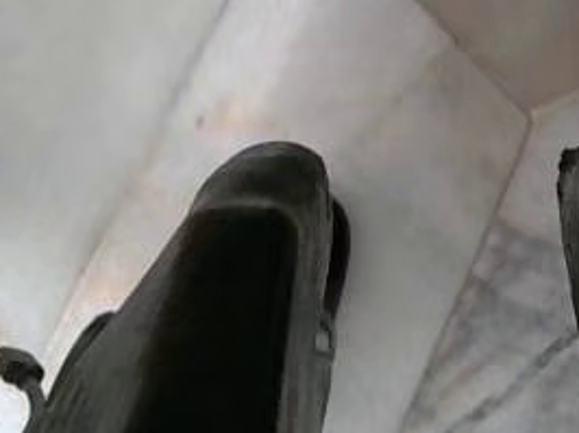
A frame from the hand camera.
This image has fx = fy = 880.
true distance the point at (101, 75) to the point at (138, 138) (centimetres) = 5.2
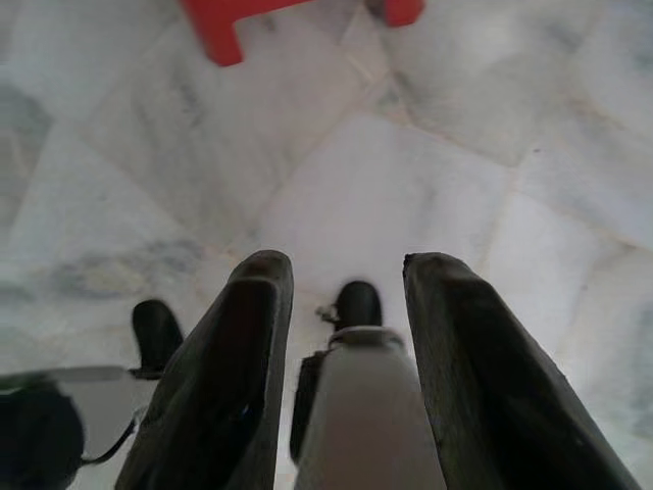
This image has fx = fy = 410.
true distance the point at (539, 188) to the point at (492, 295) (centimetres) = 63.3
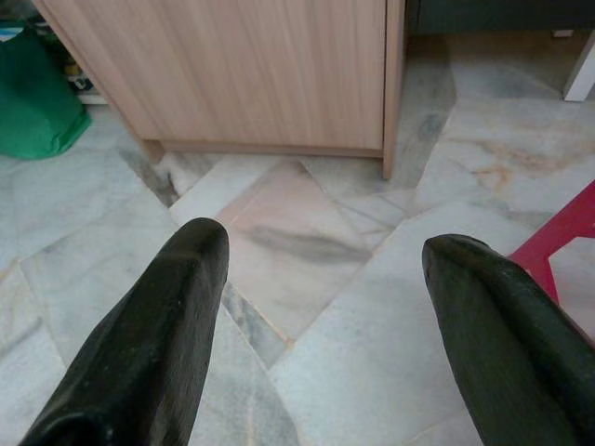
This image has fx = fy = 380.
true distance the point at (164, 105) to the point at (380, 258) (centimetres) = 52.5
